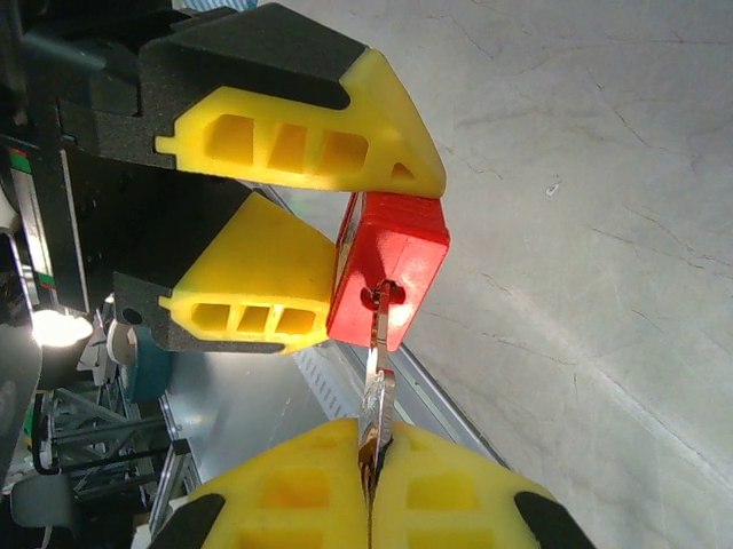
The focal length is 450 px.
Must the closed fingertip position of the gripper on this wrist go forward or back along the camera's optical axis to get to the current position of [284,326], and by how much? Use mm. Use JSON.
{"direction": "forward", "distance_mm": 41}

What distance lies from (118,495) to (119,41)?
3.231 m

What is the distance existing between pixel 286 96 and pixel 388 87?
27 mm

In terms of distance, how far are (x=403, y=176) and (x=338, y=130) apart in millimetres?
20

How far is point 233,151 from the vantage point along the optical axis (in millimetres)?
95

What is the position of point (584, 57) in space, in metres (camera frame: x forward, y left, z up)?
(0.257, -0.129, 0.126)

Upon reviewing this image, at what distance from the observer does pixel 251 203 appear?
6.06 inches

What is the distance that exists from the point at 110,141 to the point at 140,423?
12.607ft

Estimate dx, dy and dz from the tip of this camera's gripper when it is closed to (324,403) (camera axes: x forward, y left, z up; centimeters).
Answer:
(36.9, 3.9, -9.6)

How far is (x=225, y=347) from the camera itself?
13.3cm

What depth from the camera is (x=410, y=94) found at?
1.205 ft

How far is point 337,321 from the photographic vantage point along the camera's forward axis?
114mm

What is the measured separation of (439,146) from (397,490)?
0.311 meters

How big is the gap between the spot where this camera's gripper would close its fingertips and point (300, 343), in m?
0.051

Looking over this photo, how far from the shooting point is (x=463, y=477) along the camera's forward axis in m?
0.069

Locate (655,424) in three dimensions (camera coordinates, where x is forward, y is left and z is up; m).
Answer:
(0.228, -0.151, -0.076)

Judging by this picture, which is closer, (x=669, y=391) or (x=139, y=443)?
(x=669, y=391)

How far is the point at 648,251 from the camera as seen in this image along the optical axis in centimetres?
23.1

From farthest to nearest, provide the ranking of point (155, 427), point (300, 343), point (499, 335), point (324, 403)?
point (155, 427) → point (324, 403) → point (499, 335) → point (300, 343)

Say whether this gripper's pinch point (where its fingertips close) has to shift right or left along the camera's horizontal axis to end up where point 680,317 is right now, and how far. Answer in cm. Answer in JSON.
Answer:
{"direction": "right", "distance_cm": 15.6}

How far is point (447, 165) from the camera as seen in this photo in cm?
33.7

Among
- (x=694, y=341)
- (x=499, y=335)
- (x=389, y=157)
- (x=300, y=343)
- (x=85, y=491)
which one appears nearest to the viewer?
(x=389, y=157)

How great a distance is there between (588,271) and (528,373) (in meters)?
0.074

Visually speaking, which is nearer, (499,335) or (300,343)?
(300,343)

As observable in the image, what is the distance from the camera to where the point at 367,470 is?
2.76 inches

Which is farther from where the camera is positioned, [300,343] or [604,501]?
[604,501]

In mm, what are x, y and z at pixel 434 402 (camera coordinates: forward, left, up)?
(347, -57, -97)
